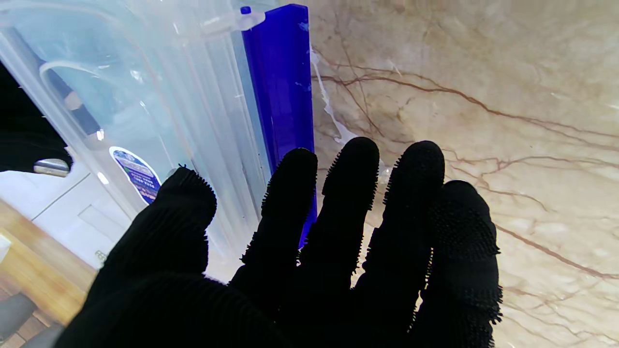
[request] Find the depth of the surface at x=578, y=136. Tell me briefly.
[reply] The surface at x=578, y=136 sits about 9.8 cm away.
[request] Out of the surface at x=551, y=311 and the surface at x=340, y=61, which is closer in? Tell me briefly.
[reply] The surface at x=340, y=61 is in front.
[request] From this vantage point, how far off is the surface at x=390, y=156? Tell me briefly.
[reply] Roughly 14.7 cm from the viewpoint.
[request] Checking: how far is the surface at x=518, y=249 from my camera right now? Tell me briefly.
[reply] 14.4 cm from the camera.
